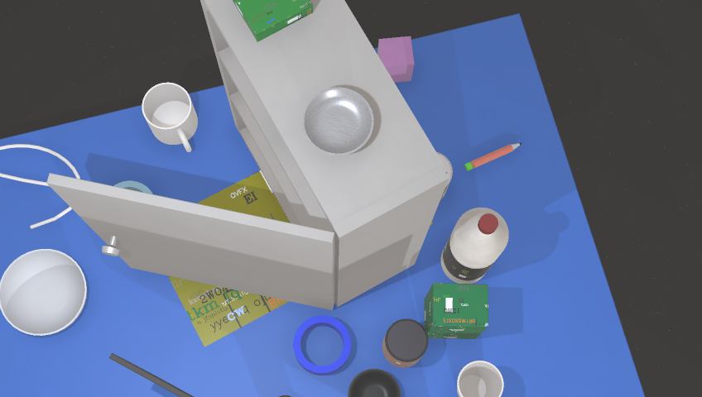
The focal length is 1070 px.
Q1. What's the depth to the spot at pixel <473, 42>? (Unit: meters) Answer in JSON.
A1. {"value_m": 2.07}

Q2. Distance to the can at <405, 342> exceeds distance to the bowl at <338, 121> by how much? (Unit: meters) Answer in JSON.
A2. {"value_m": 0.42}

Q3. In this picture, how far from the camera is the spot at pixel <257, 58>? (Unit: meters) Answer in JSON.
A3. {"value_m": 1.42}

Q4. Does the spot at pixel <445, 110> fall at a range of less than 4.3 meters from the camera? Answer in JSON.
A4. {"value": true}

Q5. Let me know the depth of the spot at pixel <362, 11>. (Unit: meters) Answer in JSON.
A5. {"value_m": 2.80}

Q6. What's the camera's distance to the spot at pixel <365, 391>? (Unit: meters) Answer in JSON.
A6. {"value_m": 1.90}

